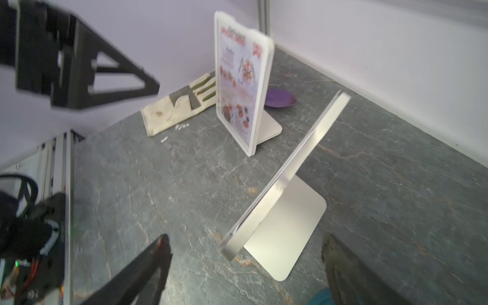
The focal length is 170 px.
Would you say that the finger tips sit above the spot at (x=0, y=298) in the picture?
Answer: Yes.
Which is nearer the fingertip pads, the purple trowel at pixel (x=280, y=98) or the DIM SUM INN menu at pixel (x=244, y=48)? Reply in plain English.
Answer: The DIM SUM INN menu sits closer.
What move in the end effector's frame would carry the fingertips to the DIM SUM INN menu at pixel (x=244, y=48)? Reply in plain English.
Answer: Move 0.3 cm to the left, 9.9 cm up and 24.4 cm forward.
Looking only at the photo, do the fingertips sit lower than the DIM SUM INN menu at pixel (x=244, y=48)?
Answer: Yes.
